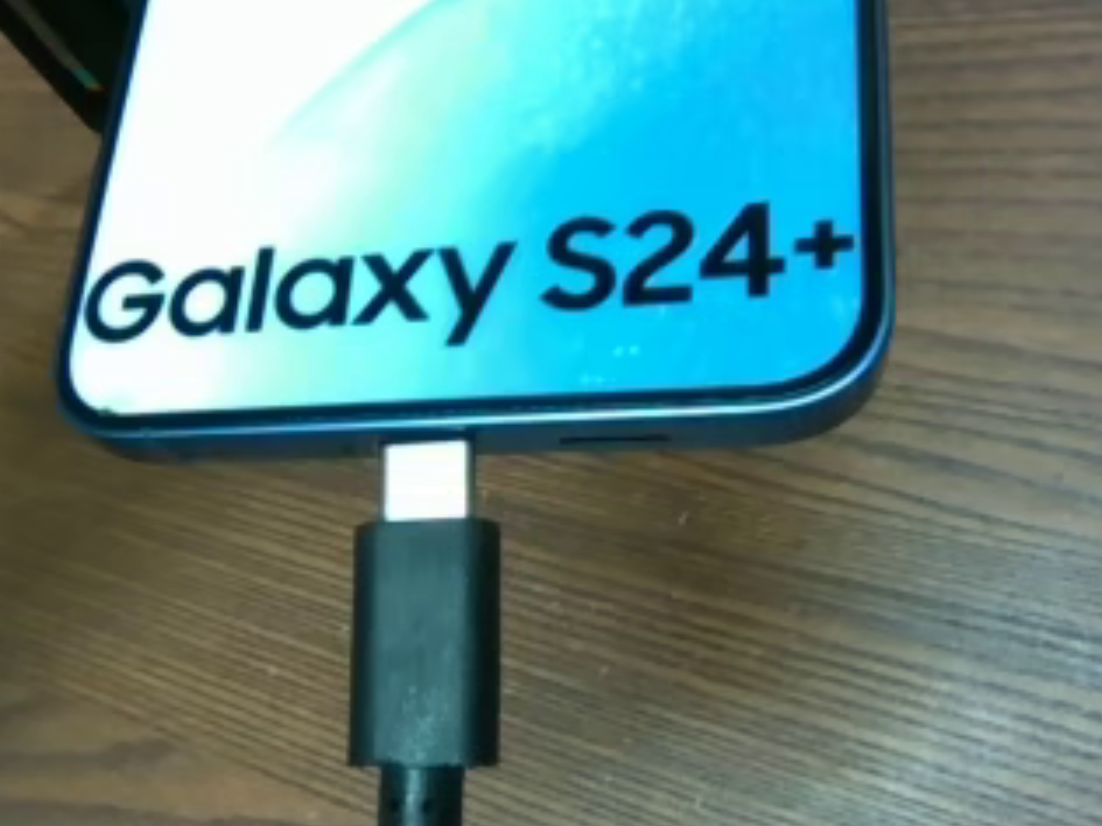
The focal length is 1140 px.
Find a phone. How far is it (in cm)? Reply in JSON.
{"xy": [491, 190], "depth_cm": 9.6}
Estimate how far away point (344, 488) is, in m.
0.325
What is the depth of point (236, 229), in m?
0.102
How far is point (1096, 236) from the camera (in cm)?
26.7
